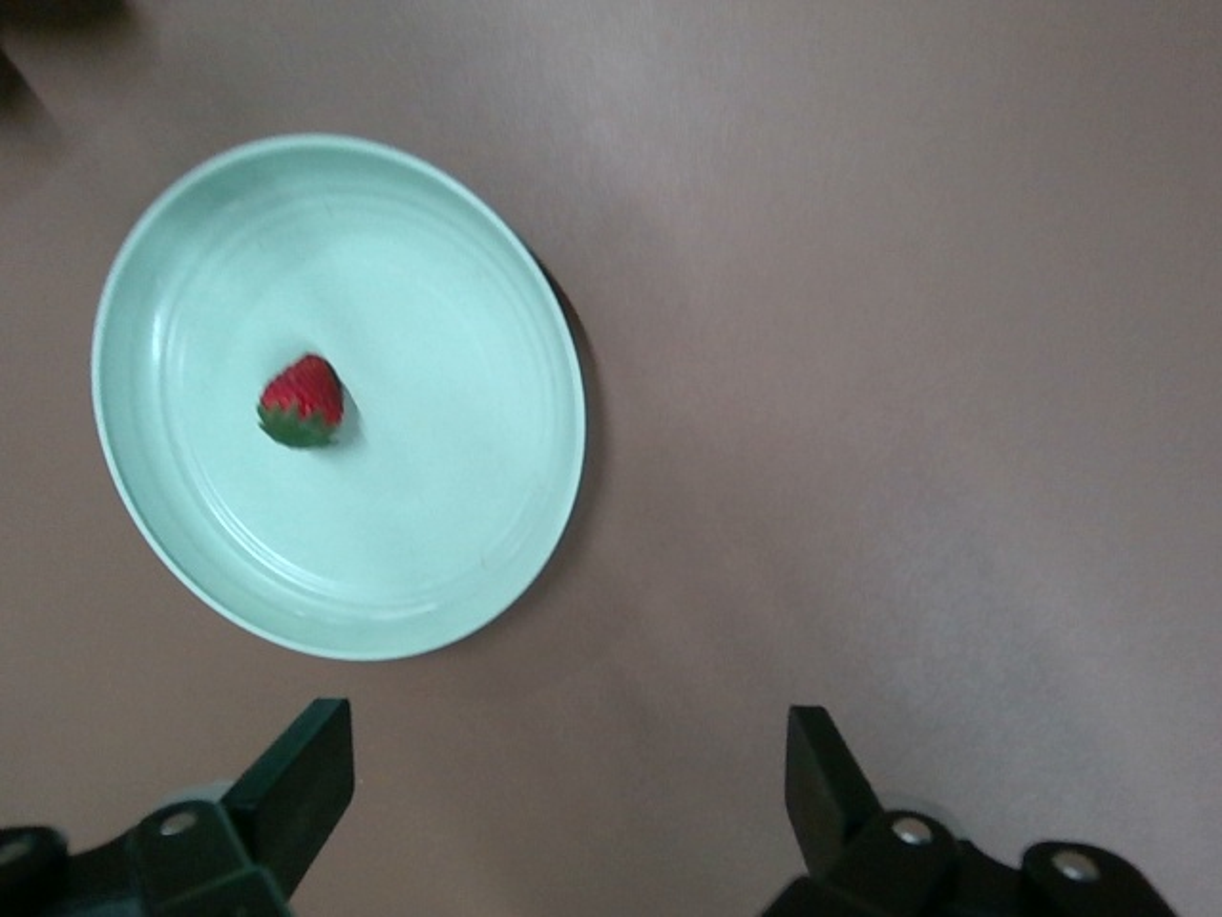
Judging by the image, how wide do you think the red strawberry is? Measure in centimetres. Digits only.
3.0
how wide the pale mint-green plate is? Measure in centimetres. Digits only.
20.0
